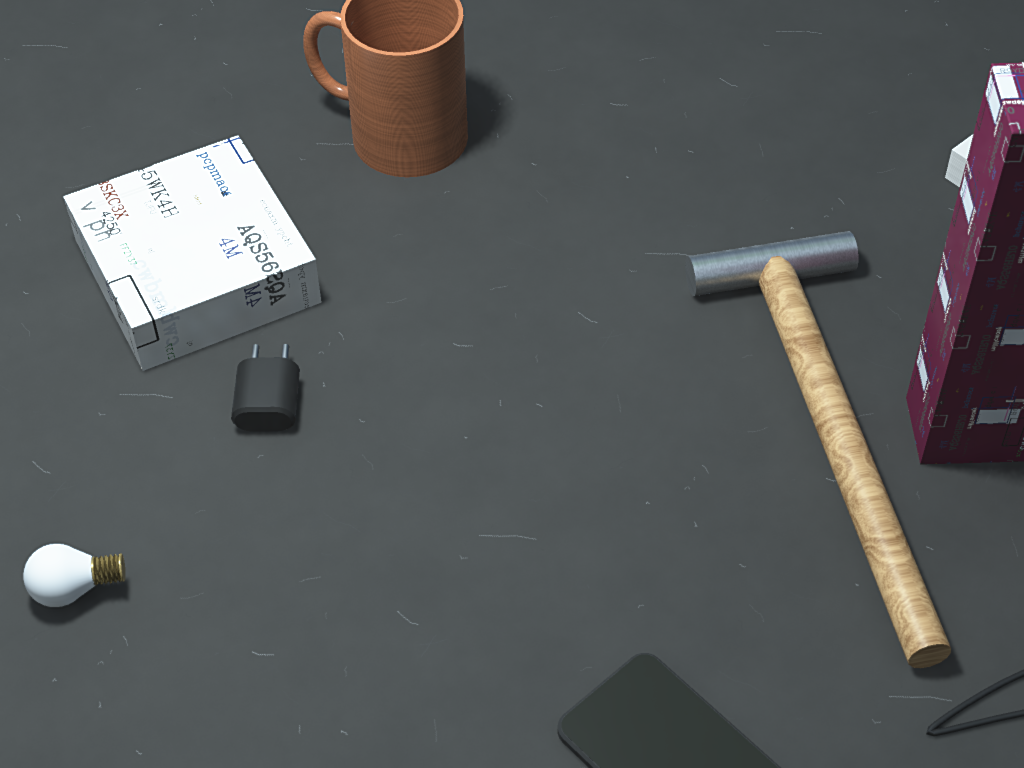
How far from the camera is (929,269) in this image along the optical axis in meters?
1.20

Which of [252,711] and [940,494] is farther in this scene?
[940,494]

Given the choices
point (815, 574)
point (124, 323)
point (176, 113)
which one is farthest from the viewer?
point (176, 113)

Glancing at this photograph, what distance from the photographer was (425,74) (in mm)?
1193

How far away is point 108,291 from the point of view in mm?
1160

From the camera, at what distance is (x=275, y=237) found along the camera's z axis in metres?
1.17

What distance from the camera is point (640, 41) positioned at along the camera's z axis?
135.1 cm

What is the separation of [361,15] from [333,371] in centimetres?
25.7

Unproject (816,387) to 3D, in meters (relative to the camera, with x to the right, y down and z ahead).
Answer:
(0.187, 0.002, 1.109)

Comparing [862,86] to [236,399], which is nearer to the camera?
[236,399]

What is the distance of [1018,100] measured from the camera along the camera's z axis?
90.3 cm

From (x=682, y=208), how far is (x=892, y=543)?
31.3cm

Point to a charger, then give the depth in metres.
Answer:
(265, 392), 1.110 metres

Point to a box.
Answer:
(193,251)

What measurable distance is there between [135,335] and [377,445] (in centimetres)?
16.7

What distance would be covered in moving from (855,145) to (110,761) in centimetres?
66.4

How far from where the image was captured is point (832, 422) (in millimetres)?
1091

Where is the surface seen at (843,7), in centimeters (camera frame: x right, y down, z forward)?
(25.2, -28.6, 137.4)

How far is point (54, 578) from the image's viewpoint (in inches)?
39.99
